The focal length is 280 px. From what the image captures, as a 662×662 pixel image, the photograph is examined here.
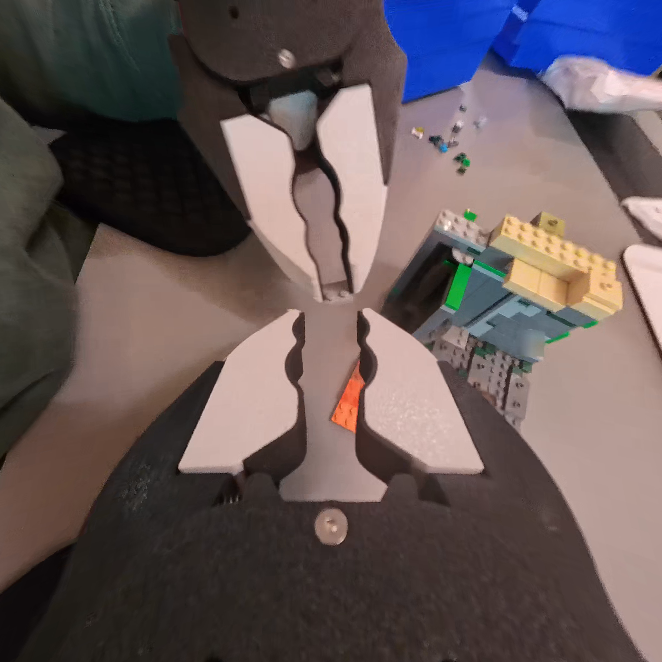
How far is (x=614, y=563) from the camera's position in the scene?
179 millimetres

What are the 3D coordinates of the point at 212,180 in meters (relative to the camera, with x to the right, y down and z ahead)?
(-0.101, -0.128, 0.236)

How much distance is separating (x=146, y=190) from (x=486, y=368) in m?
0.305

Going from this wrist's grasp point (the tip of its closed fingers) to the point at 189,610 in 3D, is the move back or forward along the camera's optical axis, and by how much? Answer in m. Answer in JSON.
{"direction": "back", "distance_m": 0.104}

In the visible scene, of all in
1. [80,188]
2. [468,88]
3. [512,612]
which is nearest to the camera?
[512,612]

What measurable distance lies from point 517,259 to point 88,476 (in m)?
0.271

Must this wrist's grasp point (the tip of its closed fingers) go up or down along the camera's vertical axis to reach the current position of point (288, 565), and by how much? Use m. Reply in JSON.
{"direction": "down", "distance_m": 0.046}

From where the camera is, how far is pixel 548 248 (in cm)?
14.7

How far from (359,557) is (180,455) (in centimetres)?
4.5

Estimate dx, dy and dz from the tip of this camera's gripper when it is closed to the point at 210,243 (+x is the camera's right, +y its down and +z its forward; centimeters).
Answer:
(-9.5, -6.1, 7.6)

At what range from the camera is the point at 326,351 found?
210 mm

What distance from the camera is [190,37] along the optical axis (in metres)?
0.107

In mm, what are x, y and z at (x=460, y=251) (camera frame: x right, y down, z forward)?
(78, -48, 169)

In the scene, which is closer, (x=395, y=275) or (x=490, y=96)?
(x=395, y=275)

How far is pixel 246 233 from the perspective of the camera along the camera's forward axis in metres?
0.236

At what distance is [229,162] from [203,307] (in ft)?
0.374

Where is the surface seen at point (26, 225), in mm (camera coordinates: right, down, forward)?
(-175, -60, 159)

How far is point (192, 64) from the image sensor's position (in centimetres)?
11.3

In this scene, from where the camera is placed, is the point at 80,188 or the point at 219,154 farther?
the point at 80,188

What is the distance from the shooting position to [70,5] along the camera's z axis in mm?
170

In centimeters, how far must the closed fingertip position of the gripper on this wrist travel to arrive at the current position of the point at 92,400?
16.0

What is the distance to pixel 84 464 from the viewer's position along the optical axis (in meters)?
0.159

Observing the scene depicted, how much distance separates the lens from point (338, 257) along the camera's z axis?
0.247m

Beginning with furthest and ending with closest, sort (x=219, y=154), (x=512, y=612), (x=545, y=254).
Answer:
1. (x=545, y=254)
2. (x=219, y=154)
3. (x=512, y=612)

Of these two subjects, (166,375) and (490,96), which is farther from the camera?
(490,96)

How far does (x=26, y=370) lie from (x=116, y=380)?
4.1cm

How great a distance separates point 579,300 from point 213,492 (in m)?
0.178
